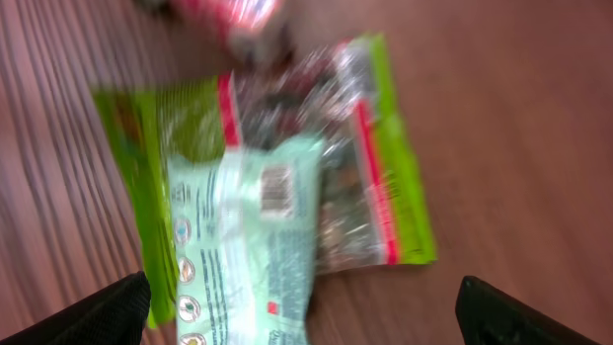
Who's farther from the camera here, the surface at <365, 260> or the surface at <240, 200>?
The surface at <365, 260>.

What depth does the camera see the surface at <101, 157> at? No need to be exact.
20 cm from the camera.

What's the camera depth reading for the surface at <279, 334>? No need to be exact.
It's roughly 14 cm from the lens.

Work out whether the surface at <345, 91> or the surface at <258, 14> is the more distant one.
My answer is the surface at <345, 91>.

